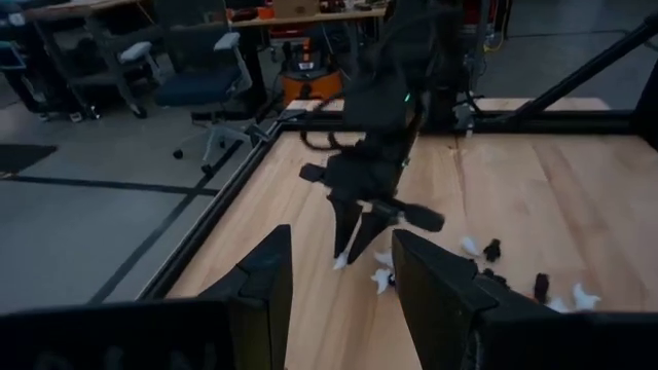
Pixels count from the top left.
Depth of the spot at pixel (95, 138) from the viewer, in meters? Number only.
3.23
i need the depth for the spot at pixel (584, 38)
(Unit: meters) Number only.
3.83
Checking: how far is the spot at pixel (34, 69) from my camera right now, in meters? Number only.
3.38
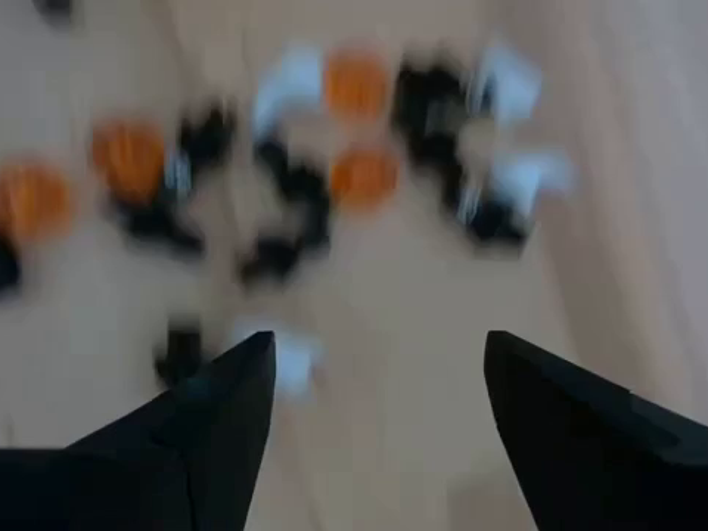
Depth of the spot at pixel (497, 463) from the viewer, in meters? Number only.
0.18
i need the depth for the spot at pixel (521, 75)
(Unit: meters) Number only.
0.19
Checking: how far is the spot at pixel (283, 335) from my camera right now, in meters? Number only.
0.17
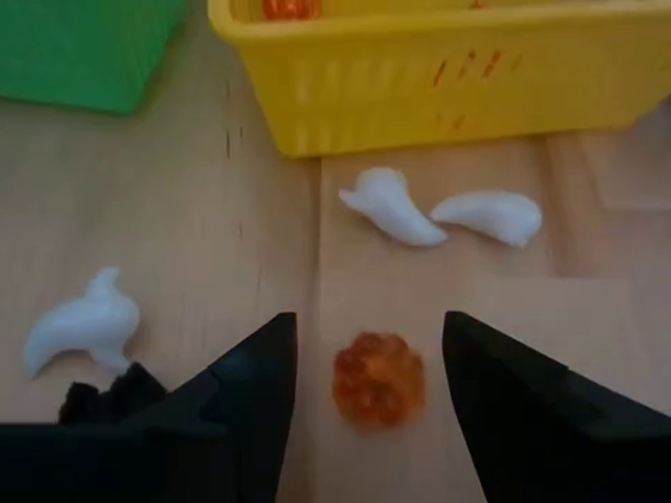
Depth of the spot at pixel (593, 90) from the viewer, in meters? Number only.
0.14
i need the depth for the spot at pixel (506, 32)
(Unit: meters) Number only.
0.11
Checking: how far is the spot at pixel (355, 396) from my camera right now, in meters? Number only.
0.11
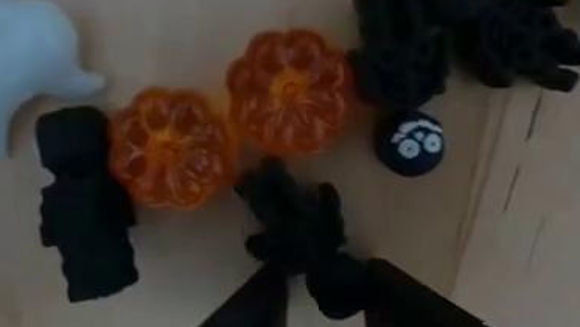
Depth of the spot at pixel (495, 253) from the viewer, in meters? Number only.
0.10
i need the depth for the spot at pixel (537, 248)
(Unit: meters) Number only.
0.10
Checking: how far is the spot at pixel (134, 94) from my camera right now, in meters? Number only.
0.09
